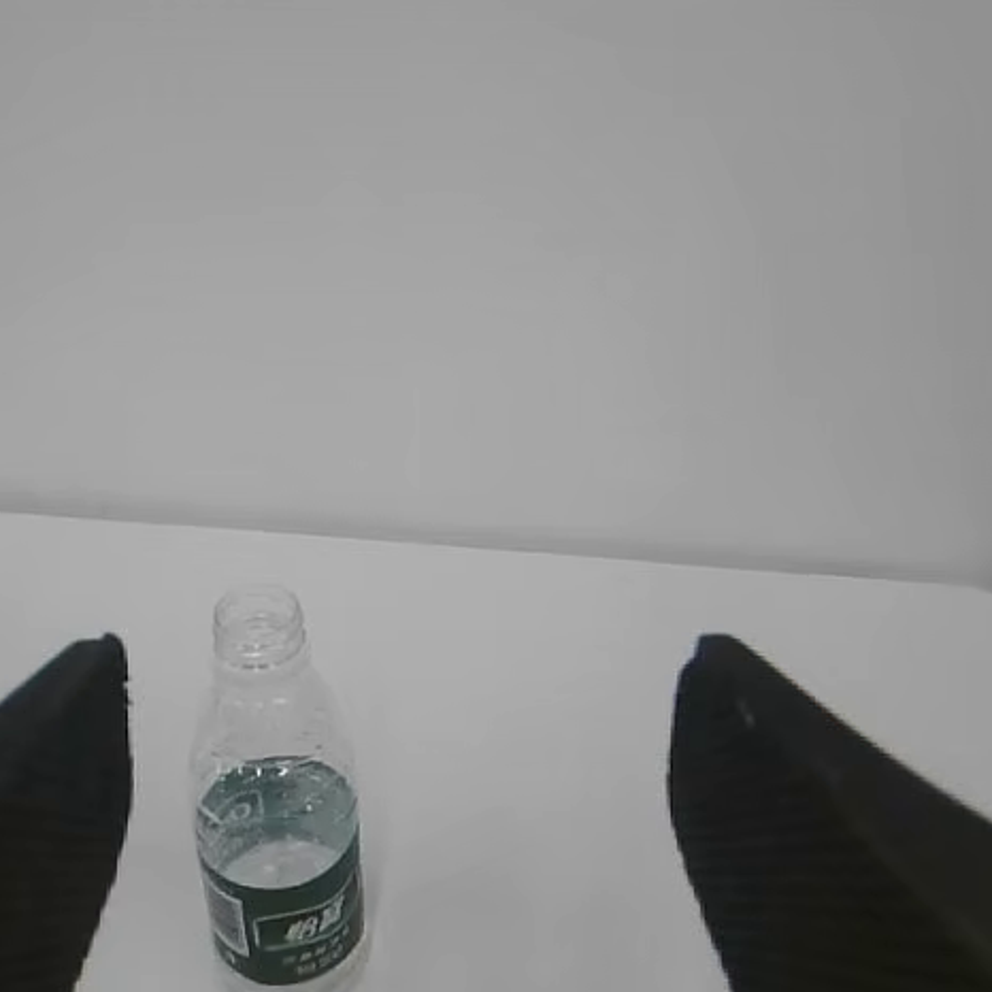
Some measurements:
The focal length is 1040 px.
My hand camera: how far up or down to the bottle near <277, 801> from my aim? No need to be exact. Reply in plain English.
18 centimeters down in the tool frame.
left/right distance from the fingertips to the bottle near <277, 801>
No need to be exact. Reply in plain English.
Looks like 4 centimeters left.
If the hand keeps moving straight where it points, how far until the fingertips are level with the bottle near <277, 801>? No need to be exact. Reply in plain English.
Roughly 17 centimeters.
